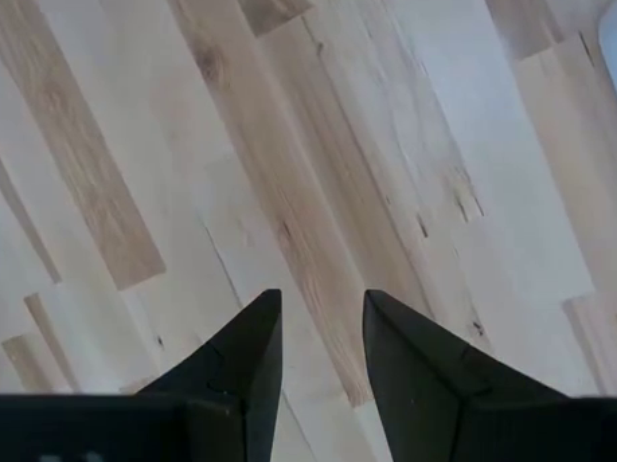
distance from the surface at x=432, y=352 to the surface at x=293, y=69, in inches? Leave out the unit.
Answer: 9.6
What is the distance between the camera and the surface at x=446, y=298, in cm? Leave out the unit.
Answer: 29.4
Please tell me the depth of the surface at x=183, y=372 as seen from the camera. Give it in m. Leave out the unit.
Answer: 0.063
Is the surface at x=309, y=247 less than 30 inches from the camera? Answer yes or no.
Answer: yes
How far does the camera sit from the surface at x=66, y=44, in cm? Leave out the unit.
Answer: 30.0
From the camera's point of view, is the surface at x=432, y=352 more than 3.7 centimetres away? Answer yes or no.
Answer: yes
